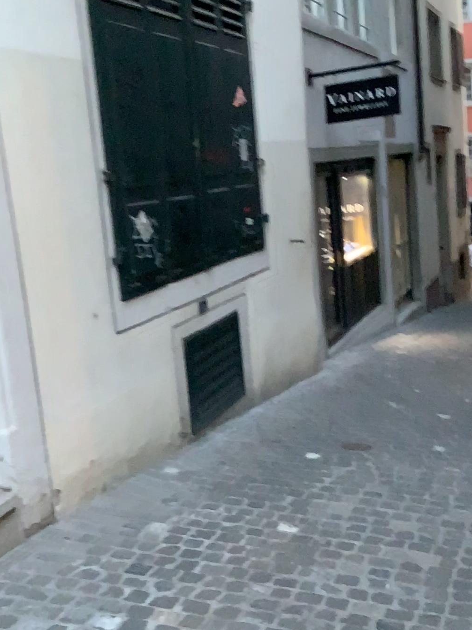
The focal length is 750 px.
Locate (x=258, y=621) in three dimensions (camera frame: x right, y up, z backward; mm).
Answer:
(73, -1019, -2525)

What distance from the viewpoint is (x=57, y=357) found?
3.49m

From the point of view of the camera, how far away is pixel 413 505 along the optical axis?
3591mm

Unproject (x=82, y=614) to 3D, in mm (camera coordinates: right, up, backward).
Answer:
(-531, -1034, -2596)

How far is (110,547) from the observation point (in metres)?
3.13

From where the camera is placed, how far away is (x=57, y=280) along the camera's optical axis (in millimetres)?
3486

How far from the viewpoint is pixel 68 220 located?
3555 millimetres

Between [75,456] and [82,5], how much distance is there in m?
2.19

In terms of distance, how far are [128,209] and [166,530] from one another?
172cm

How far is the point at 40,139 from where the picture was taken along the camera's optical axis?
335 cm

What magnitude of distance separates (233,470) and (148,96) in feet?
7.04

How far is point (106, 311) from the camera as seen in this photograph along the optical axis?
3.90 metres

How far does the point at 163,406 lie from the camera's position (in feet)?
14.5

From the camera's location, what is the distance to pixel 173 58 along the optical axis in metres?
4.52

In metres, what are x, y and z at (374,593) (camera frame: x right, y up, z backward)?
(0.49, -0.99, -2.72)

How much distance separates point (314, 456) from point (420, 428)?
885 mm
